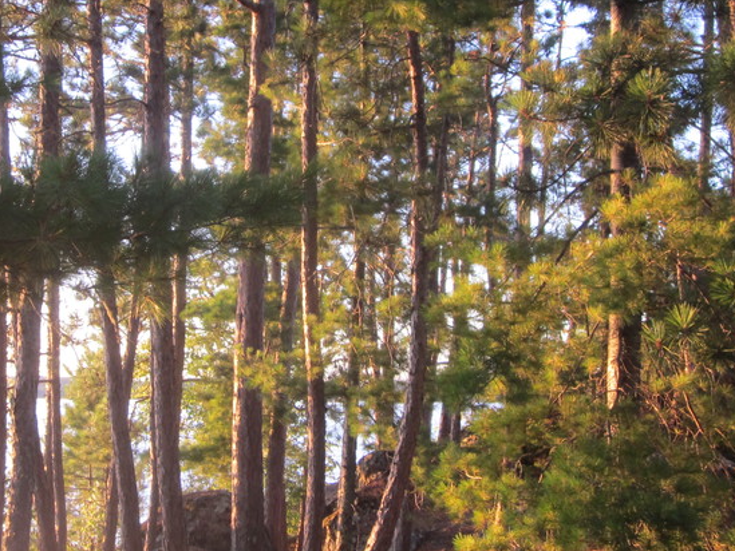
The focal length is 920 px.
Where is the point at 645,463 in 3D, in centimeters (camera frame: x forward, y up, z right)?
(630, -124, 183)

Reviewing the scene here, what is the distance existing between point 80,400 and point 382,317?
59.1 ft

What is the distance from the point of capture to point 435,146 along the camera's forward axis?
526 inches

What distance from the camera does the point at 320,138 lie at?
12.0 meters

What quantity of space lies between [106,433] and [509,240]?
19.7 meters

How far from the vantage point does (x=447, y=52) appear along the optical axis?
1264 cm

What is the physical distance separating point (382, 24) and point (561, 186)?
2.17 meters

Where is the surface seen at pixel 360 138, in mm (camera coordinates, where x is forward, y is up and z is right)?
(11509, 1728, -93)

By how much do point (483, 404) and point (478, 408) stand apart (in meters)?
0.12

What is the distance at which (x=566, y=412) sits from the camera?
22.3 ft

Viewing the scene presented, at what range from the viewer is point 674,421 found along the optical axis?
264 inches

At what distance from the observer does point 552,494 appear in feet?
20.5

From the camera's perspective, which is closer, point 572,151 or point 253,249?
point 253,249

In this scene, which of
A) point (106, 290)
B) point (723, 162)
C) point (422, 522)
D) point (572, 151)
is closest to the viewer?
point (106, 290)

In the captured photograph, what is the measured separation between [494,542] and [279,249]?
2.71 meters

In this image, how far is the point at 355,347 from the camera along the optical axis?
11180 millimetres

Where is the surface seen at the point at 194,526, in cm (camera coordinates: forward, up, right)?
(1430, -391, -270)

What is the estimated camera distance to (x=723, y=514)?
631 centimetres

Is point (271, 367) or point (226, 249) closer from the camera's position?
point (226, 249)

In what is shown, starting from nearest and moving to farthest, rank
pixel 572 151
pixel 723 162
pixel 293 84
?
pixel 572 151, pixel 723 162, pixel 293 84

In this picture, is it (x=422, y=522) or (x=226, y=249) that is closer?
(x=226, y=249)

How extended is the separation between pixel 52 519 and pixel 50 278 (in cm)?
886

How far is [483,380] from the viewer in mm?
6874
